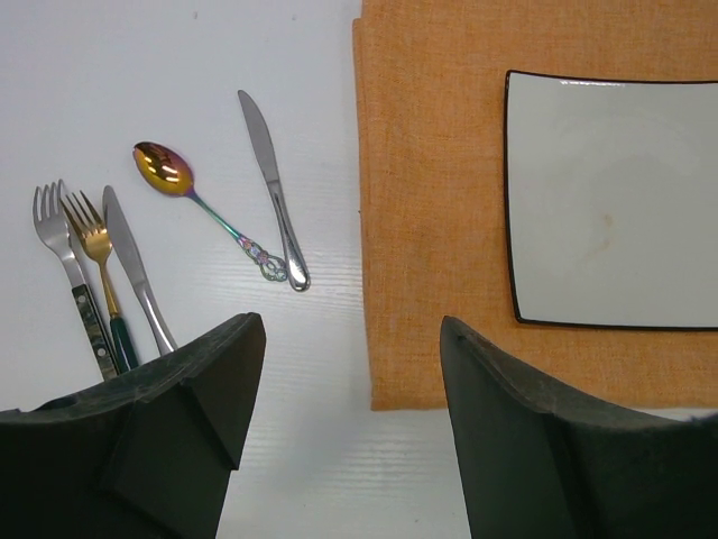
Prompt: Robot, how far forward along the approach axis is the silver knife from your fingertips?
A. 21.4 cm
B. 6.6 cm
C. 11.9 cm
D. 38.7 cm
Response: A

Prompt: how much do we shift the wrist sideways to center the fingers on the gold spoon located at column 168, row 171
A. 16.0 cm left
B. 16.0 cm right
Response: A

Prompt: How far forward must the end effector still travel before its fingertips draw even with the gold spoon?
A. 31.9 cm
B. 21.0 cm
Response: B

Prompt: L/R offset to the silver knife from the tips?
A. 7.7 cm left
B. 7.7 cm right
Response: A

